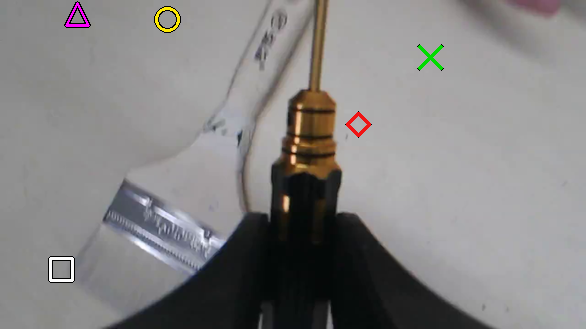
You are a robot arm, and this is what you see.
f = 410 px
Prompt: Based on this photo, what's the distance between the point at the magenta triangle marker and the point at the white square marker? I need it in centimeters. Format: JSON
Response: {"value_cm": 17.5}

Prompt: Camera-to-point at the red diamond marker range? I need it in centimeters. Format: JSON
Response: {"value_cm": 23.5}

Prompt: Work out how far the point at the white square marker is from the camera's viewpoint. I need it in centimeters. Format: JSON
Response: {"value_cm": 26.0}

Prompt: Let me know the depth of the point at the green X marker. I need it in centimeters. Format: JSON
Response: {"value_cm": 23.3}

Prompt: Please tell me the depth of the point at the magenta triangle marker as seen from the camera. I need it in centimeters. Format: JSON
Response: {"value_cm": 29.2}

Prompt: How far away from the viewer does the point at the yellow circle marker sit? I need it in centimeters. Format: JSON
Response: {"value_cm": 27.5}

